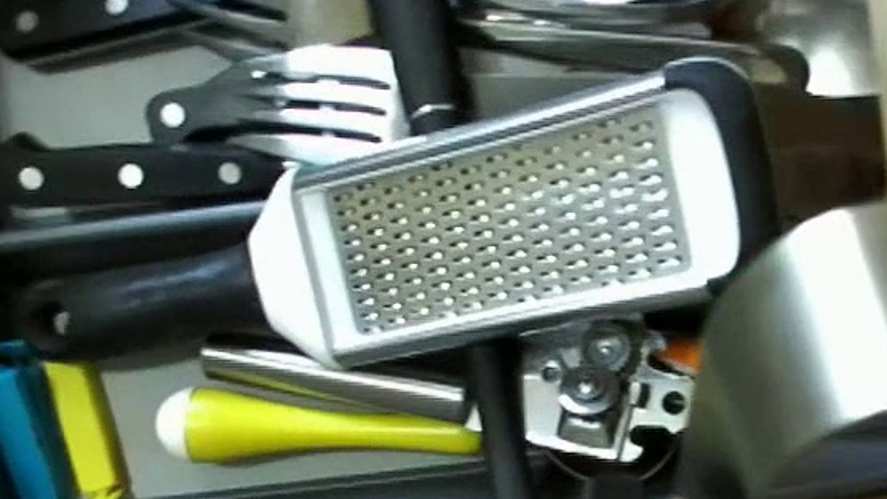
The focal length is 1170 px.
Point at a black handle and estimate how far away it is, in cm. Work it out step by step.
Pixel: (163, 304)
Endpoints: (20, 330), (254, 287)
Apparent span = √((254 − 20)² + (330 − 287)²) = 238 px
True span ≈ 8.6 cm
Depth = focal length × true span ÷ apparent span = 1170 × 8.6 ÷ 238 = 42.3 cm
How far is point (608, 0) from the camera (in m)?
0.406
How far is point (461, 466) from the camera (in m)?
0.425
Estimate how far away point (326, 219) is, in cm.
39.1
